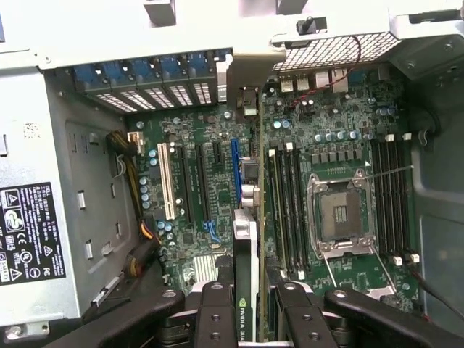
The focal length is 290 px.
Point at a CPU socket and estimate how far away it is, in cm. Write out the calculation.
Pixel: (341, 217)
Edge pixels: (337, 180), (344, 254)
Size in pixels = √((344 - 337)² + (254 - 180)²) = 74 px
Real size ≈ 8.7 cm
Depth = focal length · real size / size in pixels = 290 · 8.7 / 74 = 34.1 cm
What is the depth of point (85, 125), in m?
0.230
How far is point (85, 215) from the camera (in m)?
0.214
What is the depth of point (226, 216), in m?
0.334
